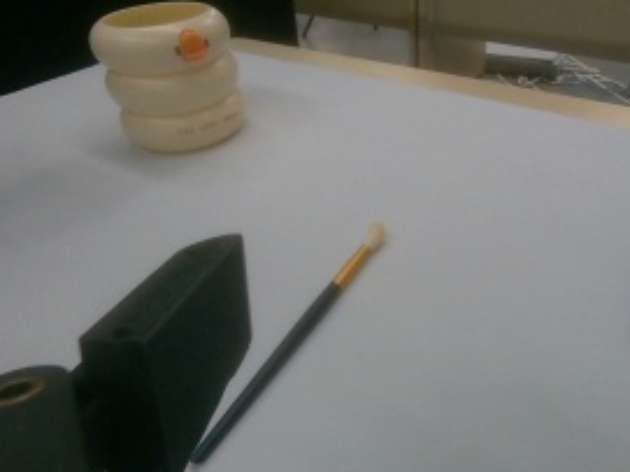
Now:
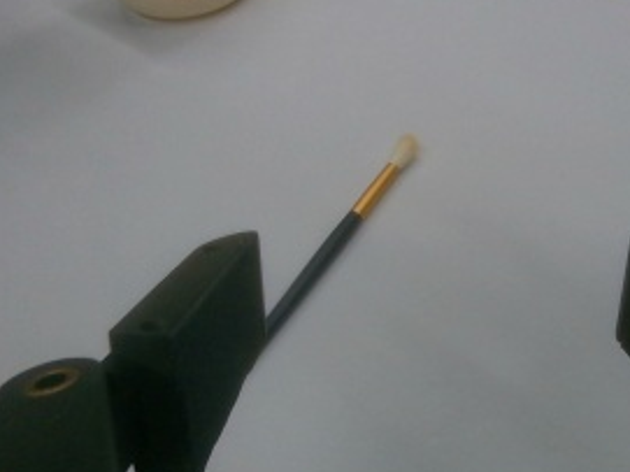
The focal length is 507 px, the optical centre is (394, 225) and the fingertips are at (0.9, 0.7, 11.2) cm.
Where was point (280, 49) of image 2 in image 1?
[266, 170]
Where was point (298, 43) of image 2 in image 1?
[282, 164]
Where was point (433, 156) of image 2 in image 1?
[402, 240]
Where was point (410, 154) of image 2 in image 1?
[380, 239]
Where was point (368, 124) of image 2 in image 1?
[343, 219]
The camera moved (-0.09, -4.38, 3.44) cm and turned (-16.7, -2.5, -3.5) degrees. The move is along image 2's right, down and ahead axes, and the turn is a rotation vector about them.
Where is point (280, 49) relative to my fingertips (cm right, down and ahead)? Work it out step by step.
In image 1: (266, 170)
Lens distortion: small
With the camera's turn undone = (266, 170) rotated by (16.7, 2.5, 3.5) degrees = (289, 5)
Parallax in y = 5 - 49 = -44 px
Pixels from centre = 5 - 225 = -220 px
Depth = (focal length * move down - pixels from centre * move ahead) / parallax = (507 * (-4.38) - (-220) * 3.44) / (-44) = (-2220.66 - (-756.8)) / (-44) = -1463.86 / (-44) = 33.3 cm
Right of the camera = (x - centre x) * depth / focal length = (280 - 394) * 33.3 / 507 = -7.5 cm
Down from the camera = (y - centre y) * depth / focal length = (49 - 225) * 33.3 / 507 = -11.6 cm
From the fingertips = (right, down, depth) - fingertips = (-7.5, -11.6, 33.3) - (0.9, 0.7, 11.2) = (-8.4, -12.3, 22.1) cm
Is that point where the fingertips would close? no
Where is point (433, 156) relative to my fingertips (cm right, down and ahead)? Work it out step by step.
In image 1: (402, 240)
Lens distortion: small
With the camera's turn undone = (402, 240) rotated by (16.7, 2.5, 3.5) degrees = (429, 90)
Parallax in y = 90 - 156 = -66 px
Pixels from centre = 90 - 225 = -135 px
Depth = (focal length * move down - pixels from centre * move ahead) / parallax = (507 * (-4.38) - (-135) * 3.44) / (-66) = (-2220.66 - (-464.4)) / (-66) = -1756.26 / (-66) = 26.6 cm
Right of the camera = (x - centre x) * depth / focal length = (433 - 394) * 26.6 / 507 = 2.0 cm
Down from the camera = (y - centre y) * depth / focal length = (156 - 225) * 26.6 / 507 = -3.6 cm
From the fingertips = (right, down, depth) - fingertips = (2.0, -3.6, 26.6) - (0.9, 0.7, 11.2) = (1.1, -4.3, 15.4) cm
Is that point where the fingertips would close? no
